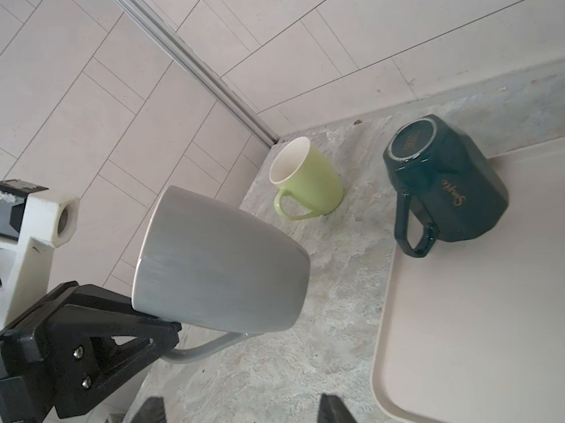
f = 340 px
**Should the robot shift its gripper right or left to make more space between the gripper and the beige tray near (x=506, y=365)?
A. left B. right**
A

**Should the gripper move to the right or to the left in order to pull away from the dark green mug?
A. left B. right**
A

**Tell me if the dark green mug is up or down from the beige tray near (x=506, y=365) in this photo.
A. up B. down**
A

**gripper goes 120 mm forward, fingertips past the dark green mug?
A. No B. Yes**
A

